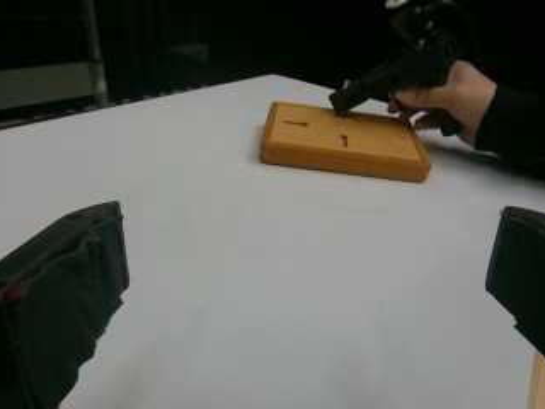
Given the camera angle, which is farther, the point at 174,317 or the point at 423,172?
the point at 423,172

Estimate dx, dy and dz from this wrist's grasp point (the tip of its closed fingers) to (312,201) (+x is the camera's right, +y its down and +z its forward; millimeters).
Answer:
(24, -9, 203)

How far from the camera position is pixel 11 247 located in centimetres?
22.9

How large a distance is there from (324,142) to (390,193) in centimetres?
8.5

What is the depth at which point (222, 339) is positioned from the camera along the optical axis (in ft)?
0.608

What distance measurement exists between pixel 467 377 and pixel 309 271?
101mm

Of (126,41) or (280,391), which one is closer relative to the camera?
(280,391)

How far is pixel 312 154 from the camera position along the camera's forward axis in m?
0.363

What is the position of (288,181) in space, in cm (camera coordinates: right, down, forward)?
(1.5, -2.2, 34.6)

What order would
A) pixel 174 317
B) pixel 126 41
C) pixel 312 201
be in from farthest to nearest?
pixel 126 41 > pixel 312 201 > pixel 174 317

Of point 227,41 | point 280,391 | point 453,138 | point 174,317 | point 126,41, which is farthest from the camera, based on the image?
point 126,41

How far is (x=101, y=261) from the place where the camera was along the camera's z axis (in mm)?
78

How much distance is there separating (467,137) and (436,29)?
0.400ft

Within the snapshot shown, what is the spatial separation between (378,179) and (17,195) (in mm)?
315

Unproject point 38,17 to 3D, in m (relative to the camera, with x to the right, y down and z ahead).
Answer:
(-1.037, -0.827, 1.614)

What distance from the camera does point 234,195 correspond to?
31.3 centimetres

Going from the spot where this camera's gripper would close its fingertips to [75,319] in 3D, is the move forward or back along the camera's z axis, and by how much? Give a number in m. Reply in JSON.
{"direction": "back", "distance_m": 0.043}

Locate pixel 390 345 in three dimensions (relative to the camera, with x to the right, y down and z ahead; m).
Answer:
(0.062, 0.073, 0.192)

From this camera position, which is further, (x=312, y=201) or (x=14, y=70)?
(x=14, y=70)

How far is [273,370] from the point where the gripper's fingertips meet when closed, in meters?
0.094

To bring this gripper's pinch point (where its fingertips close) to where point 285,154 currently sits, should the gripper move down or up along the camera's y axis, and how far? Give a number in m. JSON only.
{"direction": "up", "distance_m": 0.056}

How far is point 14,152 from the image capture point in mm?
346

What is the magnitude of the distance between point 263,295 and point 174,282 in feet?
0.173

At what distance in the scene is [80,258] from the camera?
2.74 inches

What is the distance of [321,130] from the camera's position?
40.2cm

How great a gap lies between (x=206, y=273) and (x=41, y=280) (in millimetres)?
169

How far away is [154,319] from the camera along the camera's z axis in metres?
0.192
